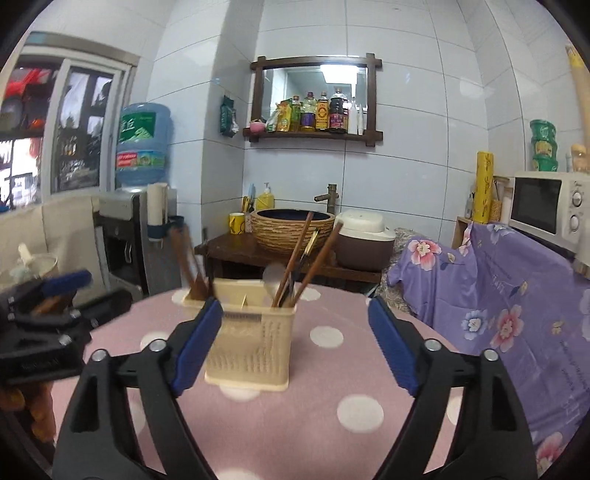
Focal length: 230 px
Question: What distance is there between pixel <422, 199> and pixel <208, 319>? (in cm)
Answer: About 126.4 centimetres

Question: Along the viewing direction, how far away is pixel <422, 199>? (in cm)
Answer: About 109.4 centimetres

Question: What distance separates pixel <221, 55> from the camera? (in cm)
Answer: About 81.9 centimetres

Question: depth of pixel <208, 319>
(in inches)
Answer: About 3.9 inches

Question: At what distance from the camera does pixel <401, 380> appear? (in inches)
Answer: About 2.7 inches

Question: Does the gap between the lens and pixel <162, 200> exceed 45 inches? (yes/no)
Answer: No

